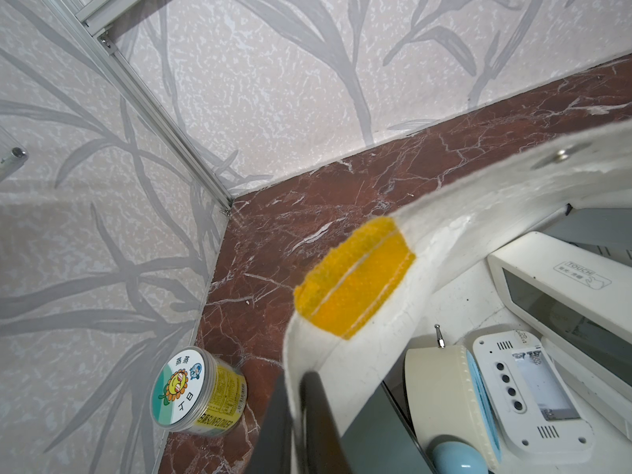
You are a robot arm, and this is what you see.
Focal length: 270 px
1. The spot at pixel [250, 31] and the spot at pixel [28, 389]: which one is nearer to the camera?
spot at pixel [28, 389]
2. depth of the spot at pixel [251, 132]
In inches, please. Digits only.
22.8
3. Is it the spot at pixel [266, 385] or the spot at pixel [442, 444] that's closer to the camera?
spot at pixel [442, 444]
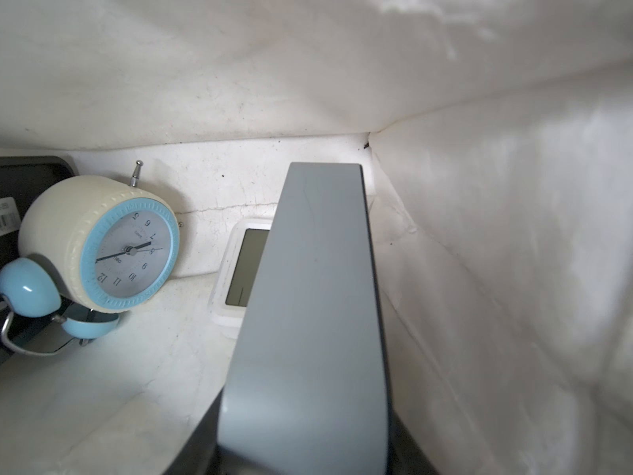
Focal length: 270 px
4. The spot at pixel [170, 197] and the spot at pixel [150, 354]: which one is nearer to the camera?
spot at pixel [150, 354]
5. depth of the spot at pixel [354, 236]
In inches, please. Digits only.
4.1
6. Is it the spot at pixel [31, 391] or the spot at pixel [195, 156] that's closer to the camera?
spot at pixel [31, 391]
